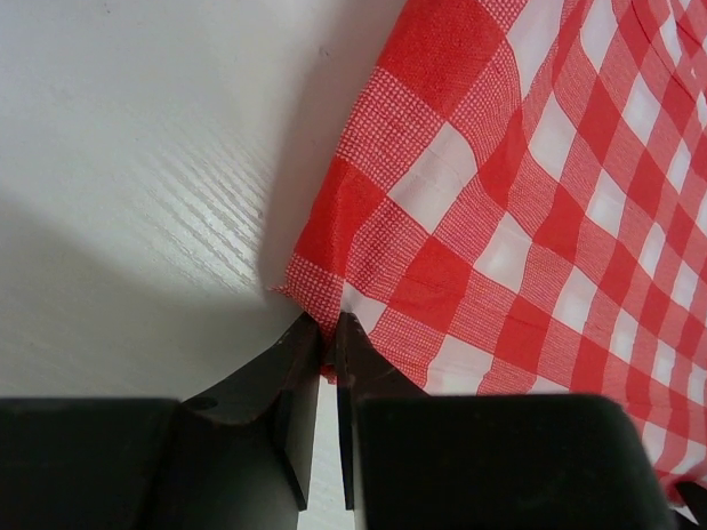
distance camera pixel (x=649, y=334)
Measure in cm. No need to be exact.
27
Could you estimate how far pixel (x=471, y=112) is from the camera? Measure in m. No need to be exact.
0.15
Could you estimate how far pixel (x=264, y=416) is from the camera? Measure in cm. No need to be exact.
6
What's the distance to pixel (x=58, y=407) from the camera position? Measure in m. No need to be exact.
0.03
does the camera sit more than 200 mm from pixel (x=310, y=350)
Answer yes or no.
No.
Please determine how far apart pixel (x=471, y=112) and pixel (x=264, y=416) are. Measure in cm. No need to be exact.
12
